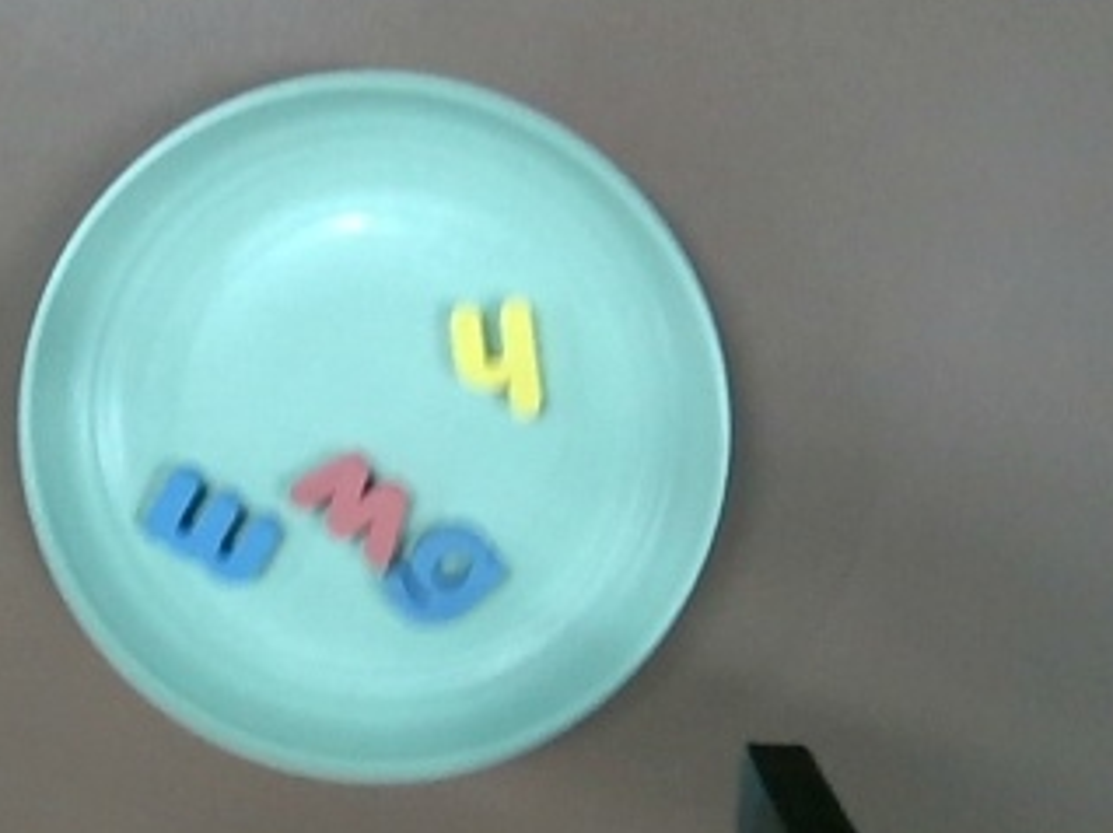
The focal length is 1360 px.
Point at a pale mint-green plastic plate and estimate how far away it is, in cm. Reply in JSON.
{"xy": [243, 320], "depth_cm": 40.1}
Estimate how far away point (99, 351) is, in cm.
39.7
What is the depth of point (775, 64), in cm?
38.9
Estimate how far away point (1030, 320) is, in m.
0.392
